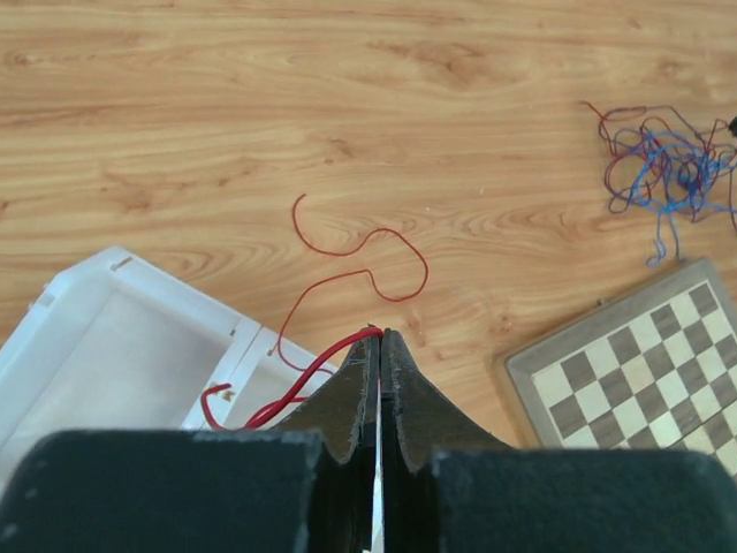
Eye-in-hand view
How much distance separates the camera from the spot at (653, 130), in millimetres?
583
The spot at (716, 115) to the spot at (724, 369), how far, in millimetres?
336
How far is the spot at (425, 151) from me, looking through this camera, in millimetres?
489
